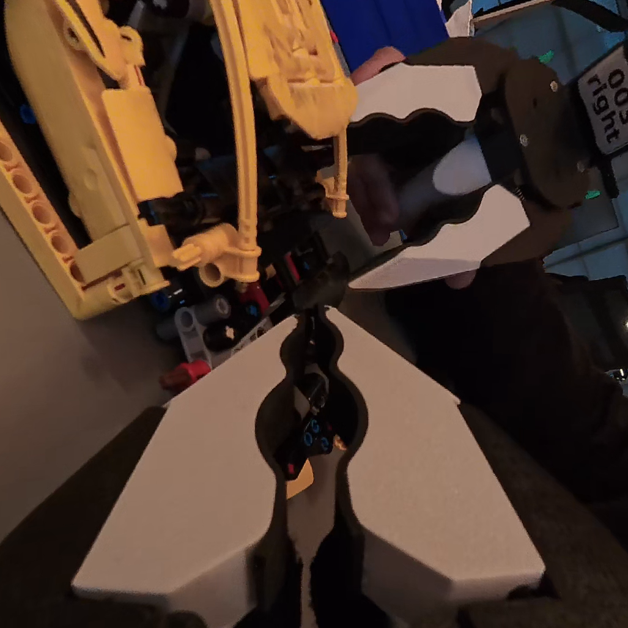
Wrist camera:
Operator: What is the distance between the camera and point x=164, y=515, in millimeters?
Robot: 71 millimeters
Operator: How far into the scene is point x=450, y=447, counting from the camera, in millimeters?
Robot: 83 millimeters
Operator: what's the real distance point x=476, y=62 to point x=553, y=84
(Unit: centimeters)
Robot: 4.9 centimeters
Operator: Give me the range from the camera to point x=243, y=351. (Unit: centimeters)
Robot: 11.1 centimeters
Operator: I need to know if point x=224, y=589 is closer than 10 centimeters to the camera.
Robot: Yep
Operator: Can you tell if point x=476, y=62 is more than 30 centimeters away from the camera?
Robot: Nope
